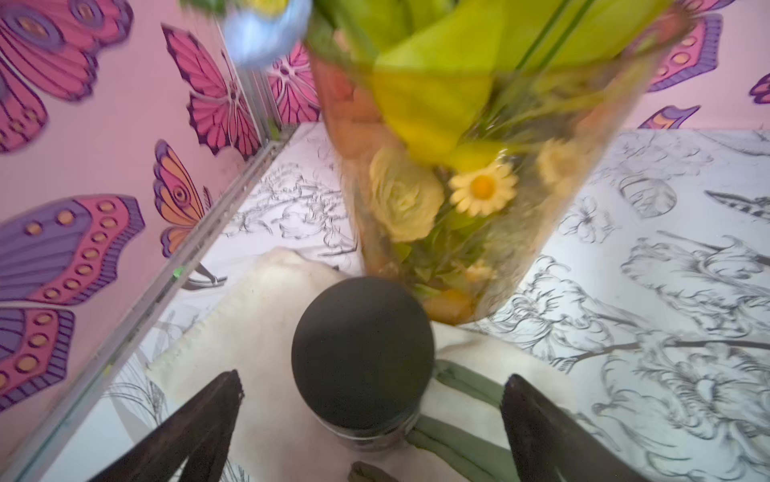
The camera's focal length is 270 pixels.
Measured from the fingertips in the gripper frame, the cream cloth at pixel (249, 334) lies 3.7 inches to the left, 2.7 inches down and 3.6 inches forward.
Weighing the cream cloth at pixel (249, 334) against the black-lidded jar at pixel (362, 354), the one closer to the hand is the black-lidded jar.
